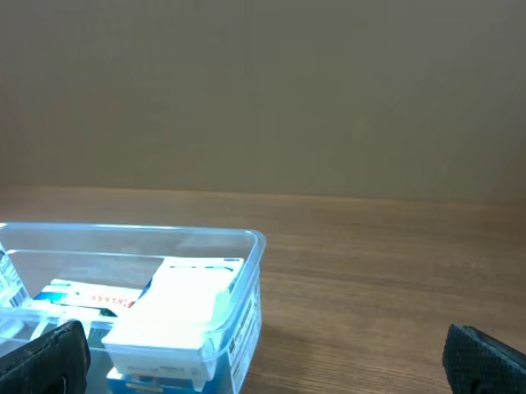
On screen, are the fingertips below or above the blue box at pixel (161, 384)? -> above
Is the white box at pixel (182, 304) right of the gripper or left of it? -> left
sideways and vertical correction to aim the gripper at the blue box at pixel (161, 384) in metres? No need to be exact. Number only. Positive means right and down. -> (-0.08, 0.15)
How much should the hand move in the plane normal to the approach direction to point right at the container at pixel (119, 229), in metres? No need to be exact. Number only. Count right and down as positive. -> (-0.16, 0.11)
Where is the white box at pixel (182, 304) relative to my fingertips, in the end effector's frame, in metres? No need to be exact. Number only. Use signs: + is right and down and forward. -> (-0.07, 0.12, 0.16)
